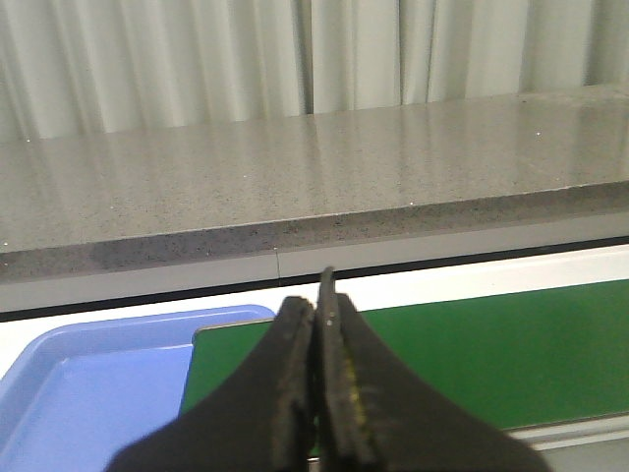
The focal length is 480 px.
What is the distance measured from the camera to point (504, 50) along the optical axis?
120.3 cm

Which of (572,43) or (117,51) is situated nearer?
(117,51)

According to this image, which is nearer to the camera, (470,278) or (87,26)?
(470,278)

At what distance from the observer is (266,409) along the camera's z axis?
6.6 cm

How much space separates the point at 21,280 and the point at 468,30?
1102 mm

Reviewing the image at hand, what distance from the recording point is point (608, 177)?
2.085 feet

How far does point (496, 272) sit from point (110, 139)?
2.881ft

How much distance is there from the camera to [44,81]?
1.071m

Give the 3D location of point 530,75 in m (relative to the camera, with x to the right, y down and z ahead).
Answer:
(0.560, -0.362, 1.267)

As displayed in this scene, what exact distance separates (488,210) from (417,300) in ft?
0.495

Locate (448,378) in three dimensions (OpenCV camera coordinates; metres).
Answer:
(0.100, 0.123, 0.364)

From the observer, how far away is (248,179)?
2.505 ft

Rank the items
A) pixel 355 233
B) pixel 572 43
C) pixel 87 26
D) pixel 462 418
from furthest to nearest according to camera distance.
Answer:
pixel 572 43 → pixel 87 26 → pixel 355 233 → pixel 462 418

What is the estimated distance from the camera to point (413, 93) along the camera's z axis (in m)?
1.216

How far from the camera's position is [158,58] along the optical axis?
1.109m

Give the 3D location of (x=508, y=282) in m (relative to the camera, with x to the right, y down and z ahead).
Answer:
(0.239, 0.085, 0.599)

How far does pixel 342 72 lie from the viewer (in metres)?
1.186

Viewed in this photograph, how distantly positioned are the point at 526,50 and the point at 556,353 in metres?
1.030

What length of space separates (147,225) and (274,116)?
2.135 feet

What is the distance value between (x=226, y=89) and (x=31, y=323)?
2.302 feet

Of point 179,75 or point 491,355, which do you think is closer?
point 491,355

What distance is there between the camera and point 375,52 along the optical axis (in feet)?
3.820

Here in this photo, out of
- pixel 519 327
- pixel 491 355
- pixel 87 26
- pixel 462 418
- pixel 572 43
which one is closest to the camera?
pixel 462 418
